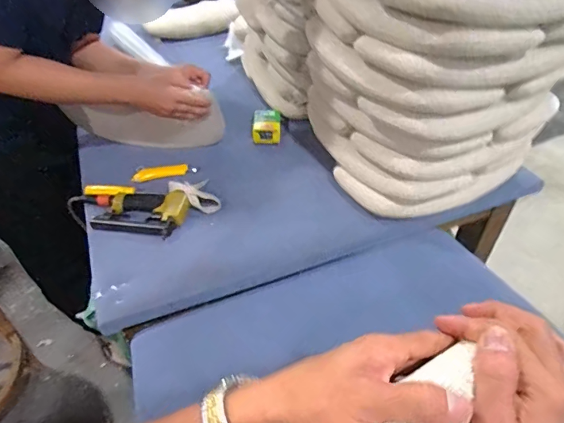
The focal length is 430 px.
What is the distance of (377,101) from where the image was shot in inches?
31.86

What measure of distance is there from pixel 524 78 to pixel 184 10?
1.464m

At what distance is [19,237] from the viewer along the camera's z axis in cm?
130.4

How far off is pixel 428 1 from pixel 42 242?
4.095ft

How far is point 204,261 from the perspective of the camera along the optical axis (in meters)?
0.875

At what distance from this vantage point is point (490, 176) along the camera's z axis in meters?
0.974

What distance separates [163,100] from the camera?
100.5 cm

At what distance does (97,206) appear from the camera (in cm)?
97.5

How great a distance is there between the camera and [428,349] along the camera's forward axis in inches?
11.33

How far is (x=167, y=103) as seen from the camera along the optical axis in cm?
100.8

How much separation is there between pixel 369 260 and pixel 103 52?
38.42 inches

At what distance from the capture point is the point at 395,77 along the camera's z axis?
73.4 centimetres

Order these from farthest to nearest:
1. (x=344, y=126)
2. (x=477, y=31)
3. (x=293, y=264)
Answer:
(x=344, y=126), (x=293, y=264), (x=477, y=31)

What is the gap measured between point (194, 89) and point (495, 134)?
2.223ft

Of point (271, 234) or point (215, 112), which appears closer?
point (271, 234)

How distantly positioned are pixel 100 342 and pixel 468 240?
1.338 meters

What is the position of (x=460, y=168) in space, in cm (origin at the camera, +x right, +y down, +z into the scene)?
(37.3, -9.1, 88.9)

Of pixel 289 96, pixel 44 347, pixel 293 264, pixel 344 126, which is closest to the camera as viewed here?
pixel 293 264

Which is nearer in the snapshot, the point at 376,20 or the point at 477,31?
the point at 477,31

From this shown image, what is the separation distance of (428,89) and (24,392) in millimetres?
1669

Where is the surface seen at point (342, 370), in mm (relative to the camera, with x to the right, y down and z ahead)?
(36, 94, 252)

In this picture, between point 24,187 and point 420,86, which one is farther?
point 24,187

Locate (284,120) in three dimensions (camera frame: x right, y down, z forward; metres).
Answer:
(0.006, -0.274, 1.278)
